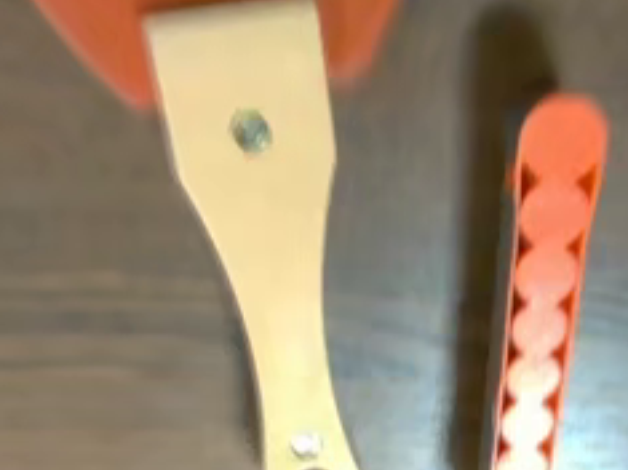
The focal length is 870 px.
The distance between the lens and the spot at pixel (212,6) is 17.6 centimeters.
The estimated distance from the spot at pixel (364,30) to the spot at pixel (212,6) is 3.1 centimeters.
The range from the camera to the spot at pixel (370,68) is 19.4 centimeters.
